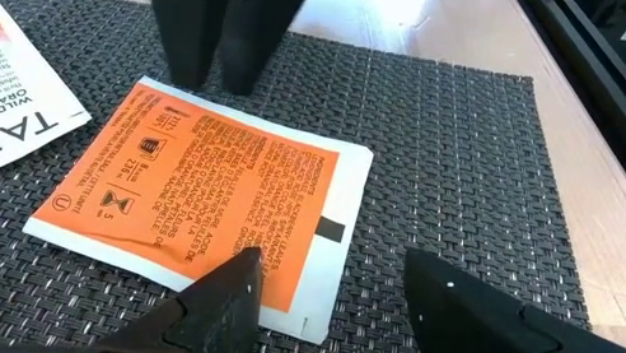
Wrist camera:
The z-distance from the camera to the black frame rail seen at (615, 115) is 0.18 m.
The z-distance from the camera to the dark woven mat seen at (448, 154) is 0.16 m.
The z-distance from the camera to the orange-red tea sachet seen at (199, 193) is 0.13 m.
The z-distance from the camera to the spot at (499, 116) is 0.17 m.
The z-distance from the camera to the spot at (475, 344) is 0.07 m.
